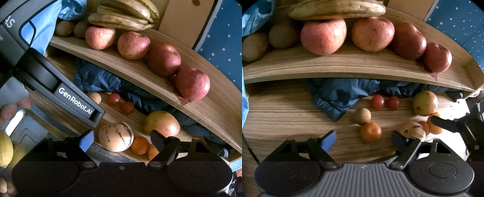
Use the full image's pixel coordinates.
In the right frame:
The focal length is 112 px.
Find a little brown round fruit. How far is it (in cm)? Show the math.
Pixel: (361, 116)
Endpoints: (351, 119), (371, 113)
Size in pixels = sqrt((371 - 351)**2 + (119 - 113)**2) = 21 px
Real size ~ 3.3 cm
Distance = focal length * real size / size in pixels = 112 * 3.3 / 21 = 17.6 cm
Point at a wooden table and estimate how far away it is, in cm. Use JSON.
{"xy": [287, 121], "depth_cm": 15.5}
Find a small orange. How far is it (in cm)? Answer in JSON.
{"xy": [371, 132], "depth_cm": 15.9}
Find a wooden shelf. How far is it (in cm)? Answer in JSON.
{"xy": [348, 65], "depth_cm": 14.7}
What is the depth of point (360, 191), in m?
0.038
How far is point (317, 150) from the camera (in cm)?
7.4
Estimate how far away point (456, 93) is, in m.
0.267
